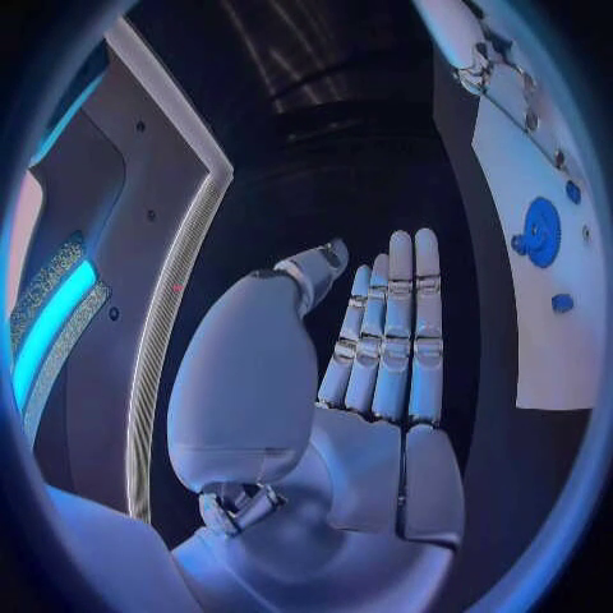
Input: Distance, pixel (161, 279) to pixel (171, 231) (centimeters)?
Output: roughly 35.0 centimeters
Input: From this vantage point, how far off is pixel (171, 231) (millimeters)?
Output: roughly 1168 millimeters
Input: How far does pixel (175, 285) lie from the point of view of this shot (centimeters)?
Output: roughly 114.5 centimeters
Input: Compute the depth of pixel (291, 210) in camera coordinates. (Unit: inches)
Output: roughly 39.5 inches
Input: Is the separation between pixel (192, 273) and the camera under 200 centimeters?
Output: yes
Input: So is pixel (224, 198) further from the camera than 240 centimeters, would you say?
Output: no
